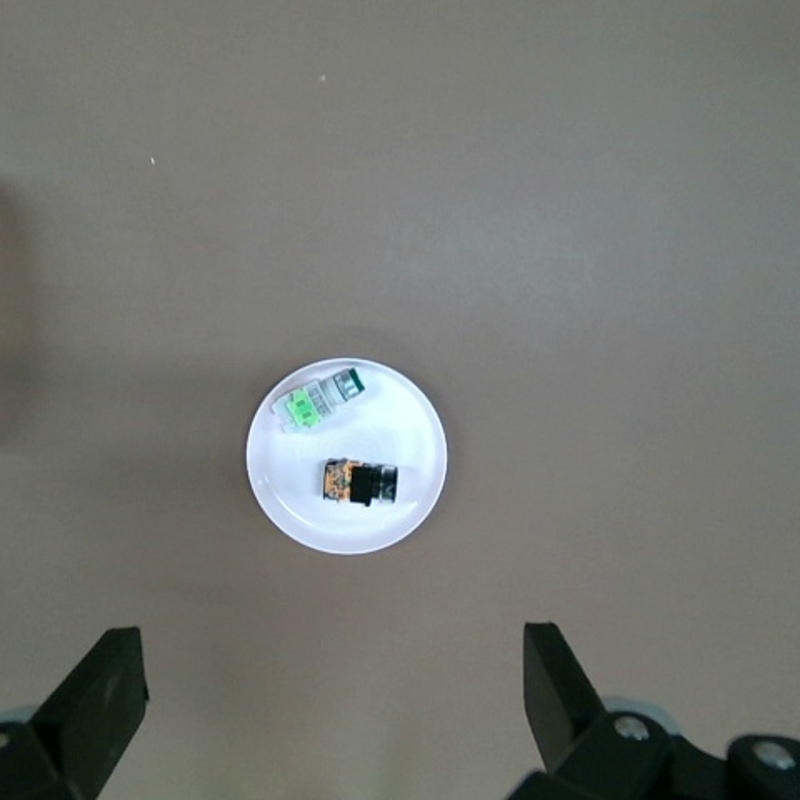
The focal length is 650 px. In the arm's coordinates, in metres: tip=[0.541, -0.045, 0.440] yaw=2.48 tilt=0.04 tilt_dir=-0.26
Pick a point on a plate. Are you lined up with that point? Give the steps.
Plate: pixel (389, 425)
Spot straight below the gripper: (377, 404)
Offset right in the picture ≈ 0.010 m
Offset up in the picture ≈ -0.021 m
Picture right, in the arm's axes = (cos(yaw), sin(yaw)) = (cos(2.48), sin(2.48)) = (-0.789, 0.614)
Picture up, in the arm's axes = (-sin(yaw), cos(yaw)) = (-0.614, -0.789)
Move = offset right × picture right + offset up × picture up = 0.010 × (-0.789, 0.614) + (-0.021) × (-0.614, -0.789) = (0.005, 0.023) m
Target = tip + move = (0.541, -0.045) + (0.005, 0.023) = (0.546, -0.022) m
Length of the move = √(0.005² + 0.023²) = 0.024 m
Lined up (within 0.02 m)? 0.024 ≥ 0.02, so no
